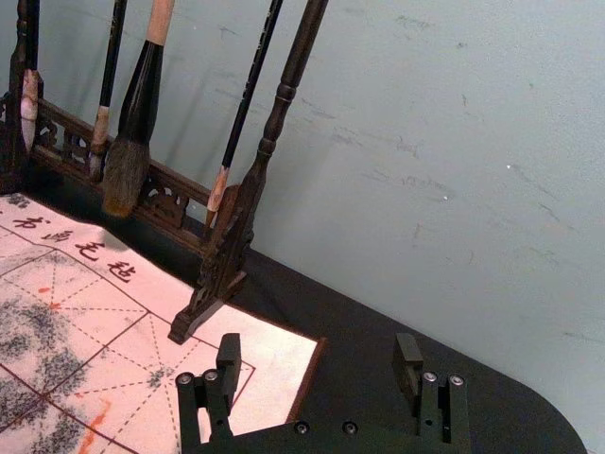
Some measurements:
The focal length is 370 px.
the surface at x=541, y=20 observed depth: 0.305 m.
farther from camera (the surface at x=397, y=16 vs the surface at x=107, y=310): The surface at x=397, y=16.
the surface at x=179, y=210 depth from viewpoint: 0.317 m.
measured distance the surface at x=541, y=20 to the surface at x=397, y=16: 0.116 m.
sensor-to-surface at x=217, y=240 distance: 0.287 m.
the surface at x=164, y=120 → the surface at x=217, y=240 length: 0.222 m.
